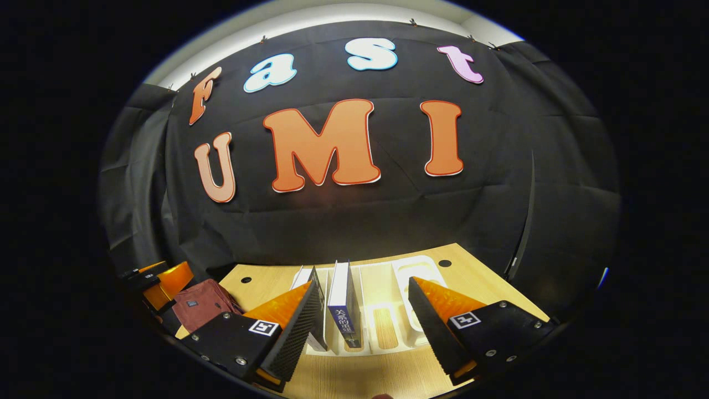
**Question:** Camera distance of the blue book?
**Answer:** 260 millimeters

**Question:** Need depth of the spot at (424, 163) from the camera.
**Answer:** 586 millimeters

